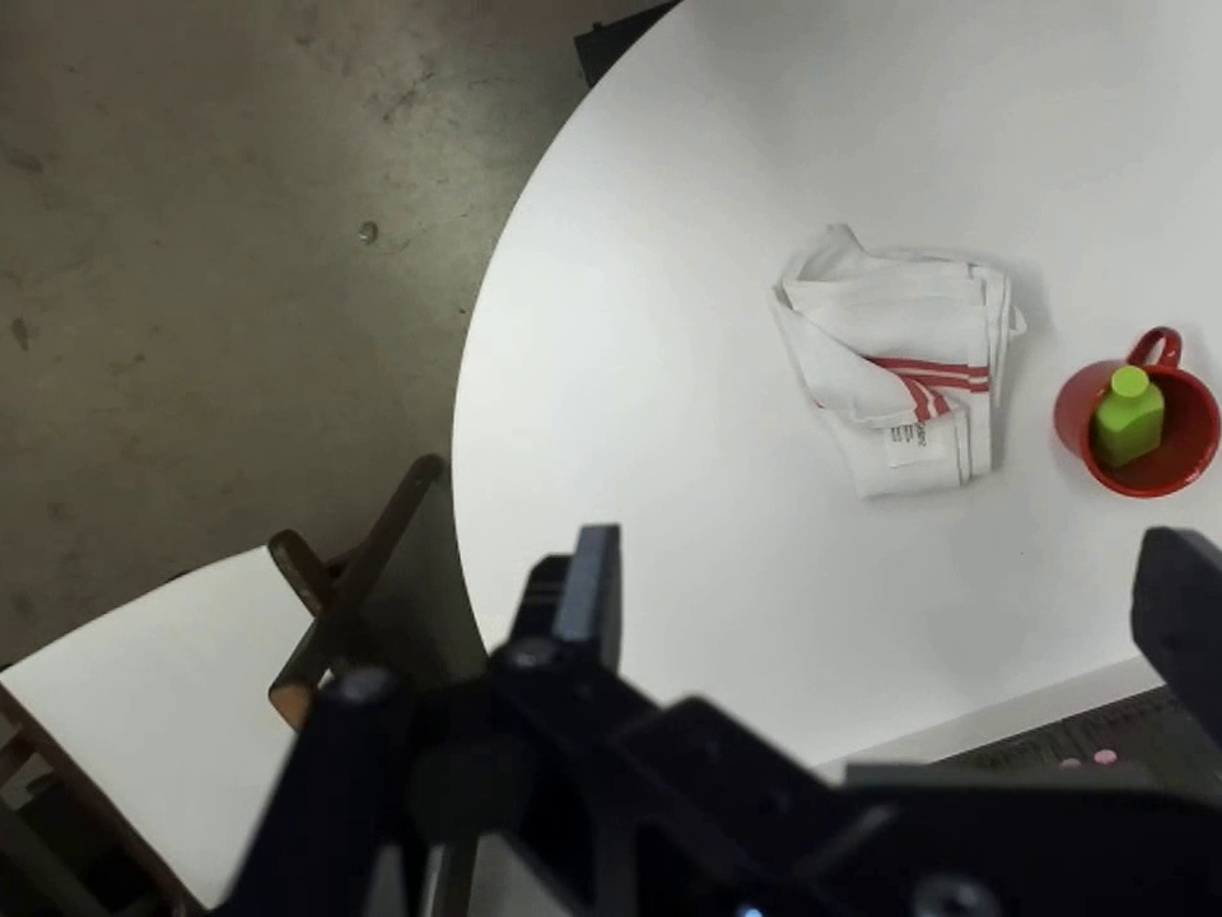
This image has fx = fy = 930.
Give your best guess for how wide the white towel at column 901, row 320 is.
Answer: The real width of the white towel at column 901, row 320 is roughly 15.6cm.
